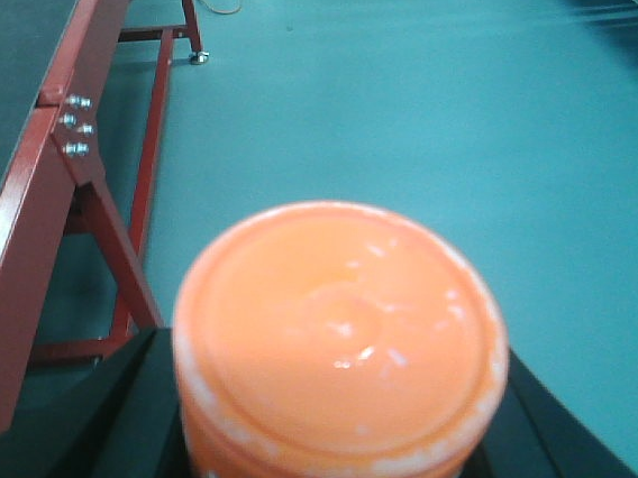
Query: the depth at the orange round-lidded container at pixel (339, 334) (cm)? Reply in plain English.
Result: Its depth is about 8.5 cm.
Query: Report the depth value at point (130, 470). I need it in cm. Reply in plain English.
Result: Close to 8.6 cm.
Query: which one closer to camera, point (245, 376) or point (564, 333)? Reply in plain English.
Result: That's point (245, 376).
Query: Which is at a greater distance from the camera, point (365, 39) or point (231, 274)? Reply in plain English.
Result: Point (365, 39) is more distant.
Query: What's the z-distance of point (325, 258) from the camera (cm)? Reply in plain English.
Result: I'd estimate 9.3 cm.
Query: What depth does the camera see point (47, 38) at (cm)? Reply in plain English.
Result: It's 81.5 cm away.
